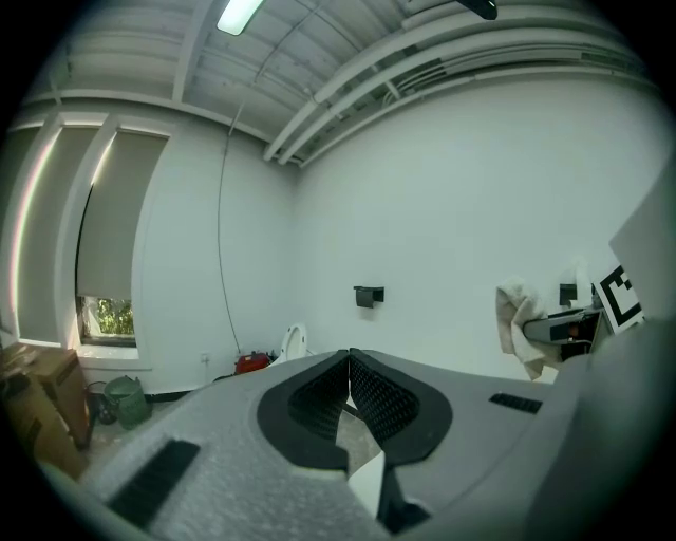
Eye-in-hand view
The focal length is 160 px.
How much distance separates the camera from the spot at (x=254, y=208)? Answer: 1.45 m.
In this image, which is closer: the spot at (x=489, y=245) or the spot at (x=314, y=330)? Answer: The spot at (x=489, y=245).
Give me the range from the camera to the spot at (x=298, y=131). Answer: 1.41 m.
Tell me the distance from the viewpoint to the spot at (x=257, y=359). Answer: 1.19 m.
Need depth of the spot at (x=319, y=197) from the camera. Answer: 1.47 m.
